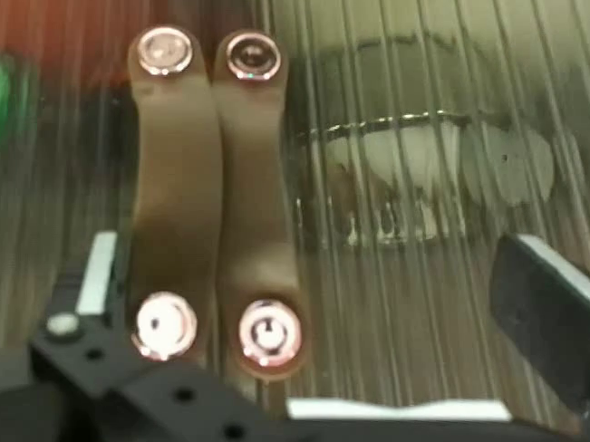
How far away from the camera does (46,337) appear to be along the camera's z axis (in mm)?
109

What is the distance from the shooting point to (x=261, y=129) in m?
0.180

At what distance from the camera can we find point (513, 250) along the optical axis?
0.538 feet

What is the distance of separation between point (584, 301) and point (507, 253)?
0.093 feet

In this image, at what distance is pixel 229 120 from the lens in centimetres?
17.9

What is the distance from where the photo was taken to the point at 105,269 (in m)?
0.133

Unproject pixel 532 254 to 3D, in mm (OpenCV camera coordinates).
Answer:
(51, 7, 158)

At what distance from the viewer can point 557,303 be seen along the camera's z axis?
0.146m

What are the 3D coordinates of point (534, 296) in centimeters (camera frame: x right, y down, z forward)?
(5.0, 1.6, 15.4)

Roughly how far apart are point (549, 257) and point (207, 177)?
0.080 metres

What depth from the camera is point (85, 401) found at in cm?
10.0

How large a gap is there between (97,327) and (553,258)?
10.0 centimetres

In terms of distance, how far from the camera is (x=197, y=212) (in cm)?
16.8

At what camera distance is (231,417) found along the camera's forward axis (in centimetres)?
8.8

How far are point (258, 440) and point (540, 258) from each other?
93 millimetres

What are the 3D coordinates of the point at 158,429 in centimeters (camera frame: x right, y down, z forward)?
(-1.8, 2.7, 8.7)
